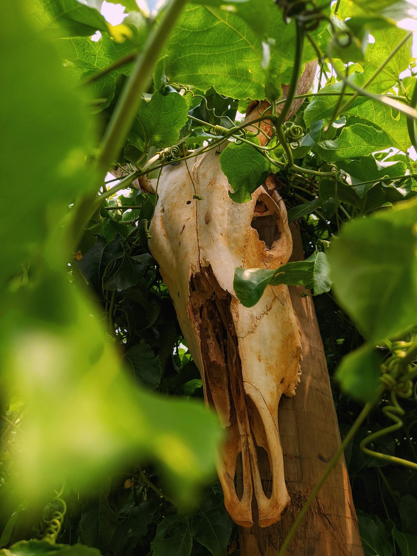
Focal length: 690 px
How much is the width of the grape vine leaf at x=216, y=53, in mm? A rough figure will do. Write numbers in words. one hundred six millimetres
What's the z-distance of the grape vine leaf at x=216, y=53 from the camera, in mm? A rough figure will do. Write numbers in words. six hundred seventy-one millimetres
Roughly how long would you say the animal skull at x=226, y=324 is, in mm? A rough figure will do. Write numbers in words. four hundred eighty-nine millimetres
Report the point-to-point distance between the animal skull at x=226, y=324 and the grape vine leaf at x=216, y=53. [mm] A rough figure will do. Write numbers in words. three hundred fifty-two millimetres
